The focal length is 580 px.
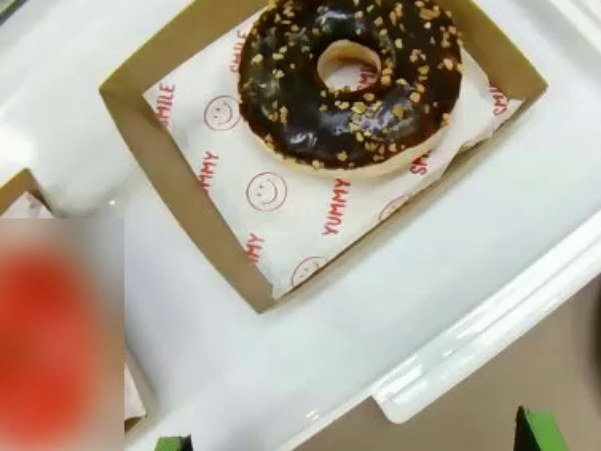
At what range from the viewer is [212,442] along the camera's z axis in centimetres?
23.4

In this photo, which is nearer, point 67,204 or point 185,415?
point 185,415

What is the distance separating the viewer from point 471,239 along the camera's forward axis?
0.231 m

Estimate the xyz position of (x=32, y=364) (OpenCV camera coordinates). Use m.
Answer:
(-0.114, 0.057, 0.222)

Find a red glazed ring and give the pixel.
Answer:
[26, 345]

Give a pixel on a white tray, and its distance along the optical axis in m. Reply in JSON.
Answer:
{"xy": [563, 174], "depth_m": 0.227}

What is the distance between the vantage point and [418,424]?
225mm

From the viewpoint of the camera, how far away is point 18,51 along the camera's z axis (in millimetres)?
304

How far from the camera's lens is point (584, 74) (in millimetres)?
227

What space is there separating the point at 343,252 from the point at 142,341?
3.95 inches

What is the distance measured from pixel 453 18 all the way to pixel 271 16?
79 mm

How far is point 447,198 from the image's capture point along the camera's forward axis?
23.6 cm

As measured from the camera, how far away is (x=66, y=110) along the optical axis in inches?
11.35

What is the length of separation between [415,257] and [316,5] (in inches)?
4.40

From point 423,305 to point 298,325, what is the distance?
5.2 centimetres

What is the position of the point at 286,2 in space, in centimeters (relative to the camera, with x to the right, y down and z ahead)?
(-0.6, -9.4, 23.2)

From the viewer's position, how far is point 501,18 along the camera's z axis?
0.801 feet

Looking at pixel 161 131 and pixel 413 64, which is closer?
pixel 413 64
